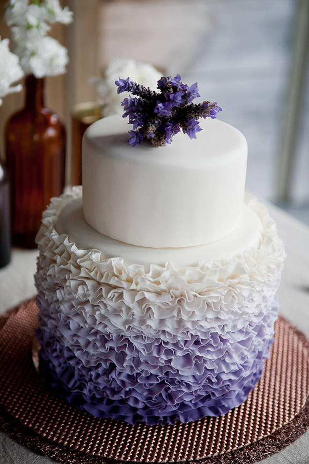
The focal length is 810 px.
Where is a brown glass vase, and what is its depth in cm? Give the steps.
Position in the image: (33, 162)
Edge pixels: (26, 247), (39, 79)
Span in pixels = √((39 − 26)² + (247 − 79)²) = 169 px
Physical span ≈ 20.9 cm
Distance = focal length × physical span / span in pixels = 810 × 20.9 / 169 = 100.2 cm
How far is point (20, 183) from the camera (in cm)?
102.0
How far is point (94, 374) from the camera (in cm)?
70.6
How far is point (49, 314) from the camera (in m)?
0.729
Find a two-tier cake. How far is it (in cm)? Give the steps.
Position in the image: (157, 279)
Edge pixels: (143, 420), (178, 134)
Span in pixels = √((178 − 143)² + (420 − 134)²) = 288 px
Physical span ≈ 24.5 cm
Distance = focal length × physical span / span in pixels = 810 × 24.5 / 288 = 68.9 cm
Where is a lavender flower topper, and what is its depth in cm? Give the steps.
Position in the image: (163, 110)
Edge pixels: (124, 109), (220, 110)
Span in pixels = √((220 − 124)² + (110 − 109)²) = 96 px
Physical span ≈ 8.0 cm
Distance = focal length × physical span / span in pixels = 810 × 8.0 / 96 = 67.5 cm
